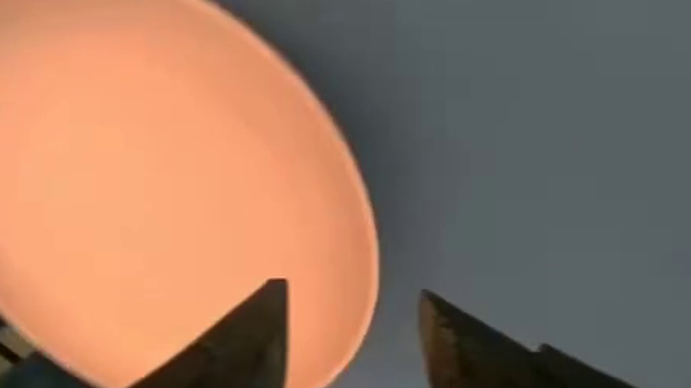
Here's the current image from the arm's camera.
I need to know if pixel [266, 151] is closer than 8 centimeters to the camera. No.
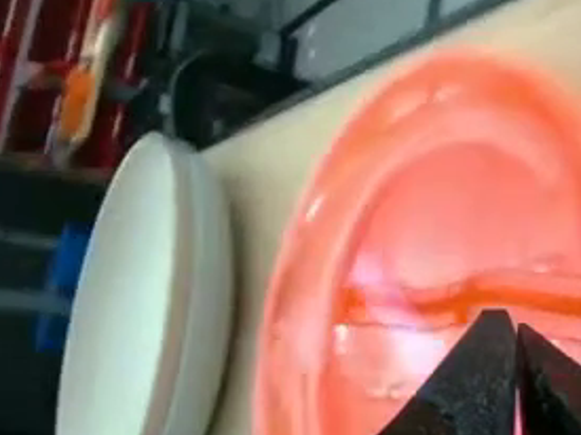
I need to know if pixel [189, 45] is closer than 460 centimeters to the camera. Yes.
